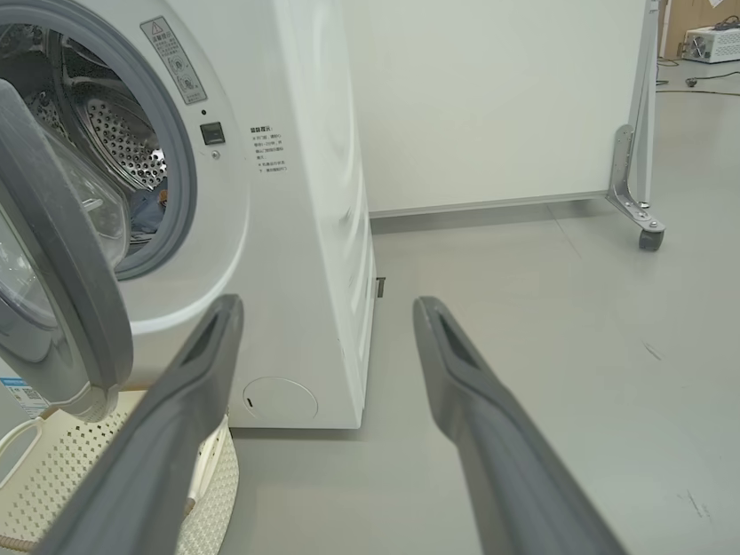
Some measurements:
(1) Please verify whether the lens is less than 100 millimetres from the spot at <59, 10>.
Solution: No
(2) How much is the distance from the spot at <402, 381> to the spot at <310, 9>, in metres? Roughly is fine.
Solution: 0.55 metres
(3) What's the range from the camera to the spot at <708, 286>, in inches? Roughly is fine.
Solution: 34 inches
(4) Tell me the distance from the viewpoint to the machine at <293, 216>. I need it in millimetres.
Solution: 438 millimetres
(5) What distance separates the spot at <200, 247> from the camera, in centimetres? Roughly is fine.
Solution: 48 centimetres
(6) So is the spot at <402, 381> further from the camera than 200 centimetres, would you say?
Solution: No
